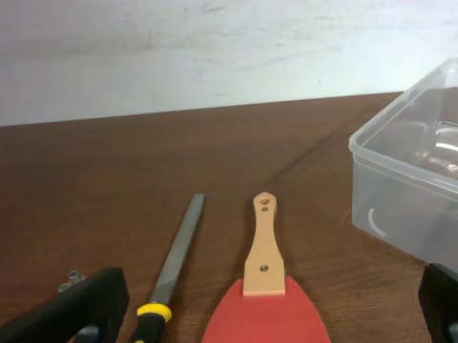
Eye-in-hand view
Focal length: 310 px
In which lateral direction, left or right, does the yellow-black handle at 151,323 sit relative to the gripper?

Left.

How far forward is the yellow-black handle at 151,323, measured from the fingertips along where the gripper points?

About 8.5 cm.

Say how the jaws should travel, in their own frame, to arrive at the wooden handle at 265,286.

0.8 cm to the left, 12.0 cm down, 11.2 cm forward.

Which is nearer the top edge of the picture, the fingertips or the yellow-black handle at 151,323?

The fingertips.

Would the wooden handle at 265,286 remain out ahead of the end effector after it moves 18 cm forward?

Nope.

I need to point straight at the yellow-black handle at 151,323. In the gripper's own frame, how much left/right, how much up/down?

9.2 cm to the left, 12.9 cm down.

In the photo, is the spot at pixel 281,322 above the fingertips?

Nope.

